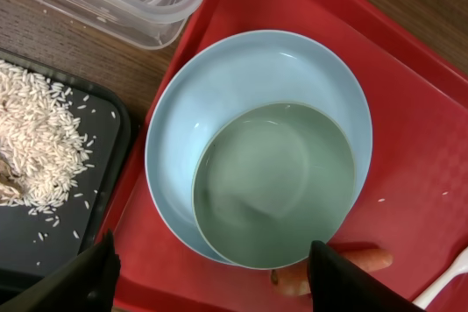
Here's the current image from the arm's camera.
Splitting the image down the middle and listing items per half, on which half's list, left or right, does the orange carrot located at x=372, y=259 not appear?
left
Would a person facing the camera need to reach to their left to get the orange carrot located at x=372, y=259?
yes
